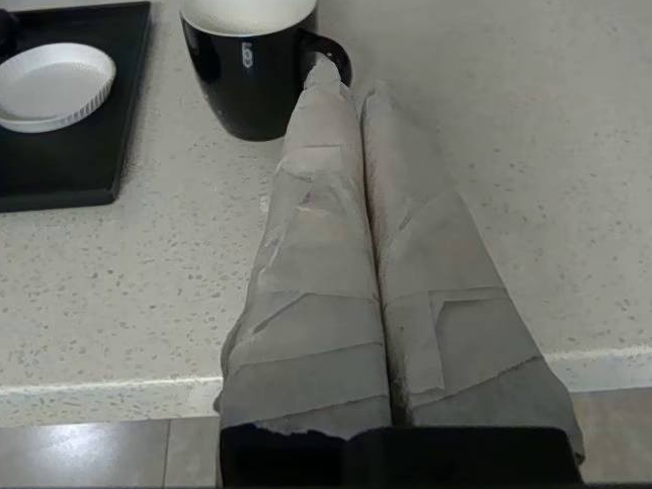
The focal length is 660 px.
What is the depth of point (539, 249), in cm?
34.9
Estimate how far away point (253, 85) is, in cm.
38.5
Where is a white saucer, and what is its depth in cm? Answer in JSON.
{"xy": [44, 88], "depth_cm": 46.0}
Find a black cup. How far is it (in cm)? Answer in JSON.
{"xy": [251, 78], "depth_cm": 38.2}
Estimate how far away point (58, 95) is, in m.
0.454
